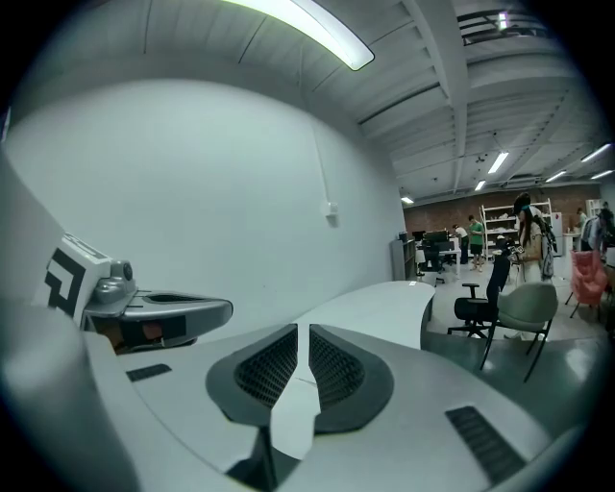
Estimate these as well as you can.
<question>How far does the camera sit from the spot at (257,295)?</question>
<answer>61.8 centimeters.</answer>
<question>Along the viewing direction, how far away is the spot at (283,293)?</question>
<answer>70.3 centimeters.</answer>
<question>Looking at this photo, what's the depth of the spot at (175,228)?</question>
<answer>42.9 centimeters.</answer>
<question>Depth check: which is nearer the camera, the spot at (234,173) or the spot at (171,238)?</question>
<answer>The spot at (171,238).</answer>
<question>Is the spot at (351,261) less than 60 centimeters away from where the picture was taken? True or false?</question>
<answer>False.</answer>
<question>Report the depth value at the spot at (372,353).</question>
<answer>6.2 centimeters.</answer>
